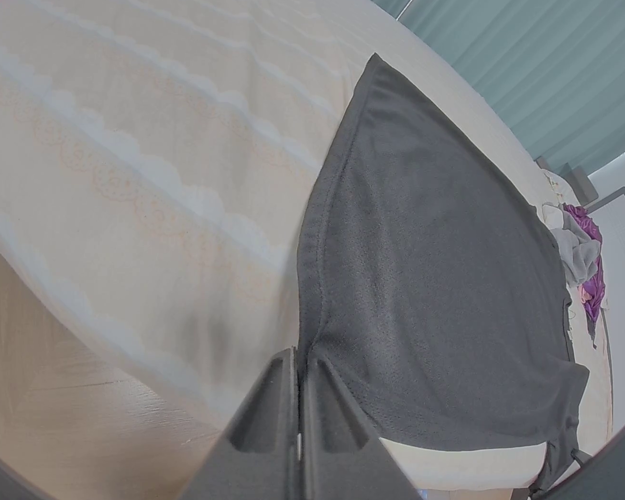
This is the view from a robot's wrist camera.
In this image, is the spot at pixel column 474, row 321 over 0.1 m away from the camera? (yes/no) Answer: Yes
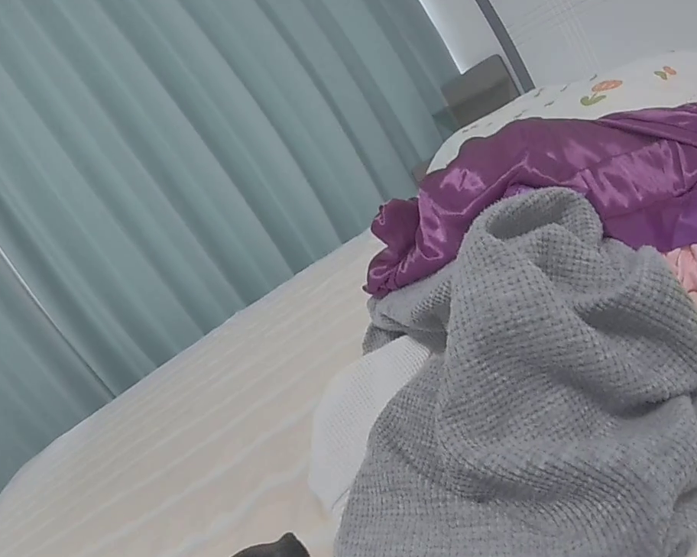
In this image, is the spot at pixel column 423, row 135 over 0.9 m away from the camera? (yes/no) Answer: Yes
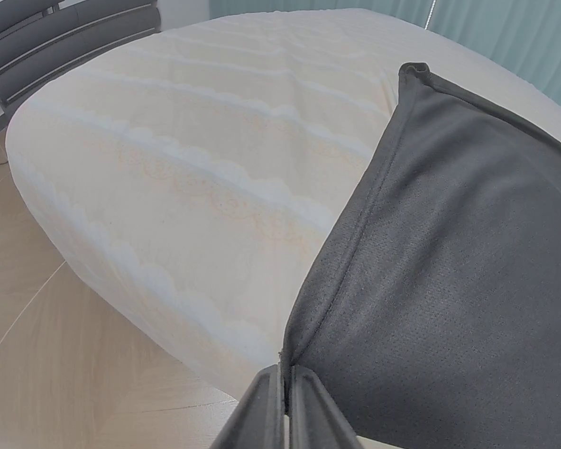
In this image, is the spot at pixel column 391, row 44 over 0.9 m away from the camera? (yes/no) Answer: No
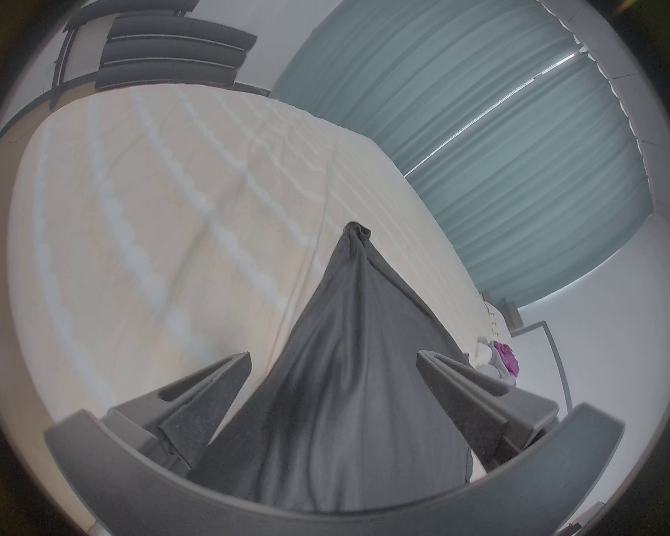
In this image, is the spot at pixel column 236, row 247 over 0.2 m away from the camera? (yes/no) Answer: No
